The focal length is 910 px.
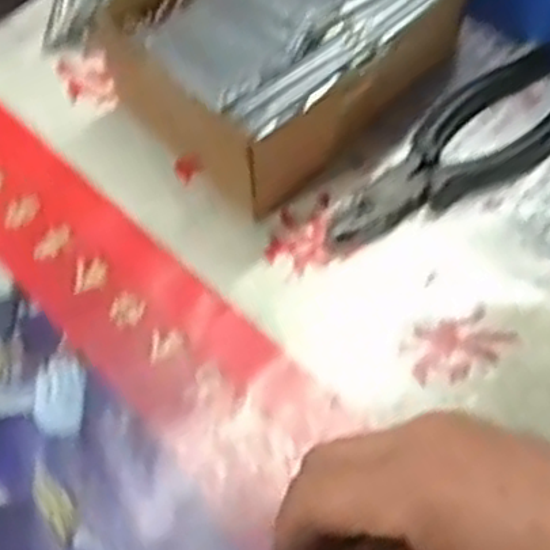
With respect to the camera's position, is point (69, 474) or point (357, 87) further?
point (357, 87)

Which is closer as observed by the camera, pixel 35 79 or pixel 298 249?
pixel 298 249

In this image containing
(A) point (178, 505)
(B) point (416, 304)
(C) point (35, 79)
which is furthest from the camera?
(C) point (35, 79)

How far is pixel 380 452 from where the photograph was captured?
30.4 cm

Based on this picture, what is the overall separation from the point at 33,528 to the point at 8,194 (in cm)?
17.4

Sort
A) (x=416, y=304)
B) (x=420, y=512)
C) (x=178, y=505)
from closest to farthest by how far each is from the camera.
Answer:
(x=420, y=512) < (x=178, y=505) < (x=416, y=304)

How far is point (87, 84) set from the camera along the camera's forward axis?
506 millimetres

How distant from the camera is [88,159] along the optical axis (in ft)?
1.59

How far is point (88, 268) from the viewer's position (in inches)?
17.93

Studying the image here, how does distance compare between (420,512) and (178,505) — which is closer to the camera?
(420,512)

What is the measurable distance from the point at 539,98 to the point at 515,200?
0.232 feet

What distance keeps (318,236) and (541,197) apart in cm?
11.6

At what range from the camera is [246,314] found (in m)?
0.44

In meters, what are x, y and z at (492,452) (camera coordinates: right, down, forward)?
(0.070, 0.058, 0.301)

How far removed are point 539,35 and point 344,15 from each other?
0.484ft

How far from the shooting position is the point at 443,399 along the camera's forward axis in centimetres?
42.2

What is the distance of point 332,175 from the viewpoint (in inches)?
18.77

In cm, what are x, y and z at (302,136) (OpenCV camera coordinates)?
(1.3, -6.8, 44.8)

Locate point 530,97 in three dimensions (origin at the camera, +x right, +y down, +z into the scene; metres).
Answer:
(0.139, -0.097, 0.499)

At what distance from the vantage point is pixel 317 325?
43.9 centimetres

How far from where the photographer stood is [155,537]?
0.40 meters

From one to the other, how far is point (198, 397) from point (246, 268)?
2.77 inches

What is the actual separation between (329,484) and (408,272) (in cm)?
17.0
